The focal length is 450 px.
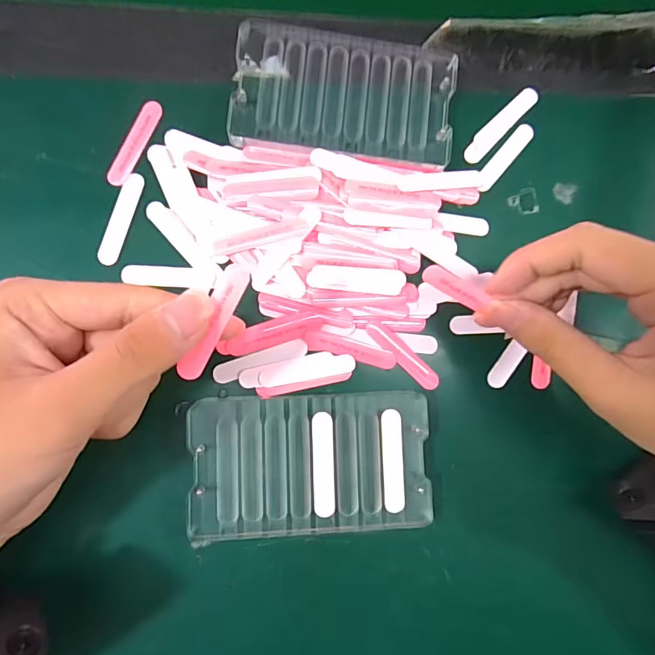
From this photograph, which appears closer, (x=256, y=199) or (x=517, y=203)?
(x=256, y=199)

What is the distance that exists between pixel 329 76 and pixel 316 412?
0.184 meters

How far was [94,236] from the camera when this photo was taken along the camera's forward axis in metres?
0.235

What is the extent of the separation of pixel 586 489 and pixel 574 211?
16.1 cm

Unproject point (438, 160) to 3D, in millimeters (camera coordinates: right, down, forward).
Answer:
(63, -94, 252)

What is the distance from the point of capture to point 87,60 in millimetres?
249

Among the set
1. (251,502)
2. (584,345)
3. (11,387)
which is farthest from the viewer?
(251,502)

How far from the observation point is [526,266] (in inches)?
7.39

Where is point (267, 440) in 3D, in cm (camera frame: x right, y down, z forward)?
(-3.0, 5.6, 22.3)

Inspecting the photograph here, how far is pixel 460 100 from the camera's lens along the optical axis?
262 mm

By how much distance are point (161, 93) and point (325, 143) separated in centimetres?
9.7

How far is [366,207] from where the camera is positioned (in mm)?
241

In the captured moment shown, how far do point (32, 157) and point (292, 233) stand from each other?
14.4 cm

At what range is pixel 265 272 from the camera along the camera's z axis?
237mm

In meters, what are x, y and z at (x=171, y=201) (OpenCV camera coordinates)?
(-0.084, -0.068, 0.240)

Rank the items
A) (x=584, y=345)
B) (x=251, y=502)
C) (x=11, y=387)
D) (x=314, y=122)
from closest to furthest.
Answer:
1. (x=11, y=387)
2. (x=584, y=345)
3. (x=251, y=502)
4. (x=314, y=122)

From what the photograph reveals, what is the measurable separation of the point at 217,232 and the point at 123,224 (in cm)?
5.0

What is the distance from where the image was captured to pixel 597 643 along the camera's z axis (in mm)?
242

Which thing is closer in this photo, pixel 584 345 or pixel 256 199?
pixel 584 345

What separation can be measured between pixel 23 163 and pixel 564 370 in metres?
0.285

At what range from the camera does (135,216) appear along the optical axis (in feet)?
0.783

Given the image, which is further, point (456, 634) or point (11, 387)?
point (456, 634)

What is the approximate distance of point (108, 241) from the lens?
0.236m
